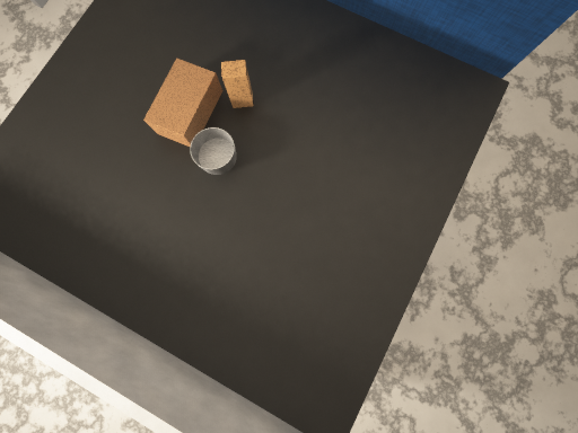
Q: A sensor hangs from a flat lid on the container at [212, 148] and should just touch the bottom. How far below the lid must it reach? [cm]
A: 4 centimeters.
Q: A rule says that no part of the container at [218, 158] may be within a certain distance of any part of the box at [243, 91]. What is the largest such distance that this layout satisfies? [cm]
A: 8 centimeters.
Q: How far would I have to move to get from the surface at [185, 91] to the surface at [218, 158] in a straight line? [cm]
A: 15 centimeters.
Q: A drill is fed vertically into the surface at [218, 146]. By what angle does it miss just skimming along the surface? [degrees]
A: 90°.
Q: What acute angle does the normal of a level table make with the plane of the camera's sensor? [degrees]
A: 80°.
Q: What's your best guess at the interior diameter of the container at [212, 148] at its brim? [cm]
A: 9 centimeters.
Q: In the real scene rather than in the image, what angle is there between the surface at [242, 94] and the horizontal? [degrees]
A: 90°.
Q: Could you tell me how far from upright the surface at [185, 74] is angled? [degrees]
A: 90°.
